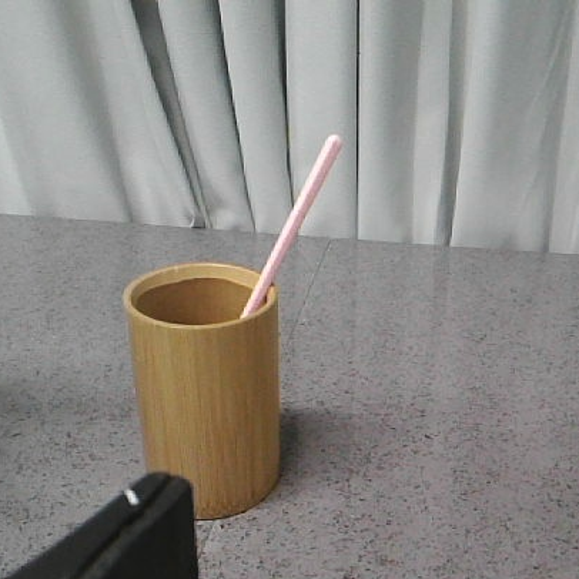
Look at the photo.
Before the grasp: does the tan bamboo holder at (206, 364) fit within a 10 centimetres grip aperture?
yes

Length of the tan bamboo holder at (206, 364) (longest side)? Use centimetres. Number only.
15.0

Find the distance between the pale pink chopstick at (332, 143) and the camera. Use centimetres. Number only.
37.7

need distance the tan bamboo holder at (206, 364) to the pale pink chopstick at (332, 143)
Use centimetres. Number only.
13.5

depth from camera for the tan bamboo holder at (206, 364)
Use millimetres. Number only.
367

